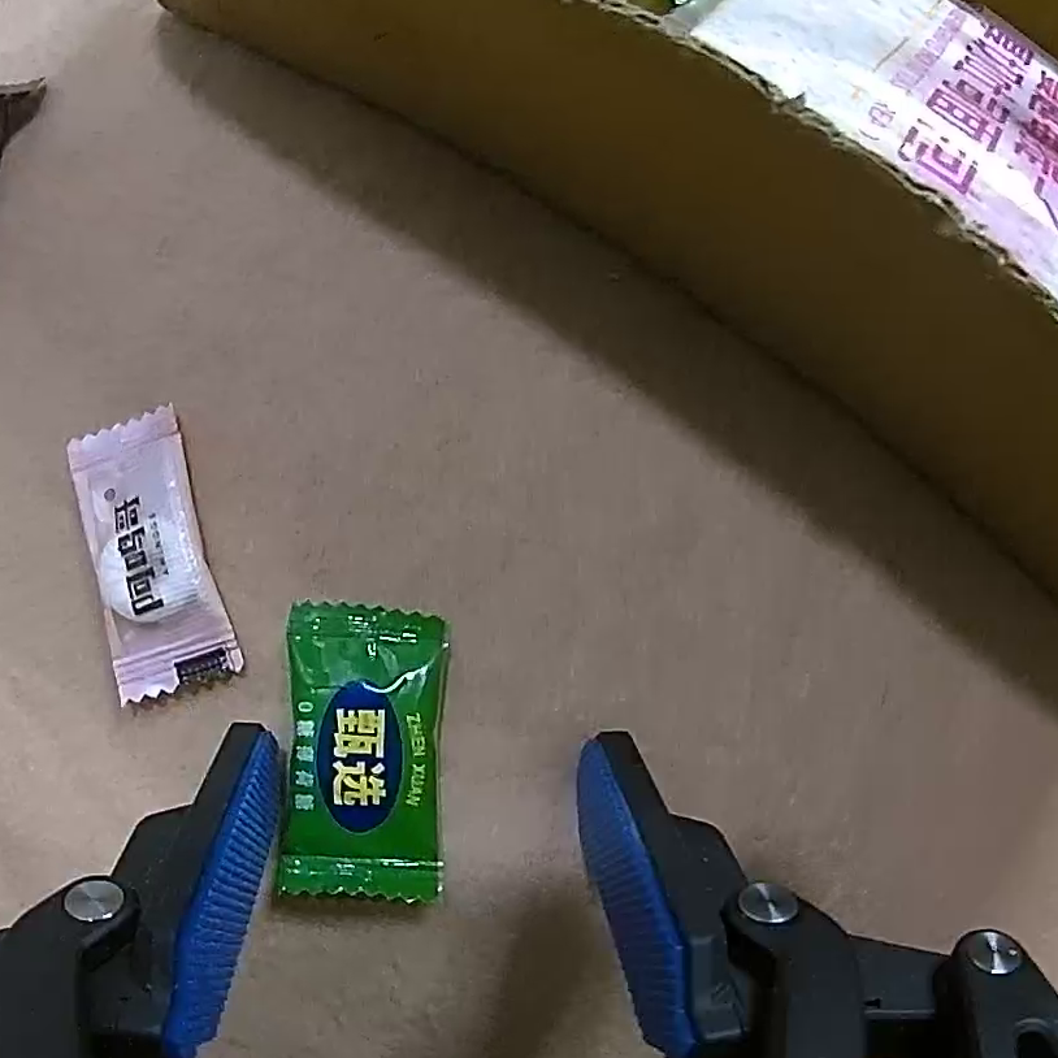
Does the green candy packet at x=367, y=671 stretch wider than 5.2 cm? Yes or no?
no

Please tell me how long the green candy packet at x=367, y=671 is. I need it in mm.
46 mm

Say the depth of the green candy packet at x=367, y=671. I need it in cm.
12.1 cm

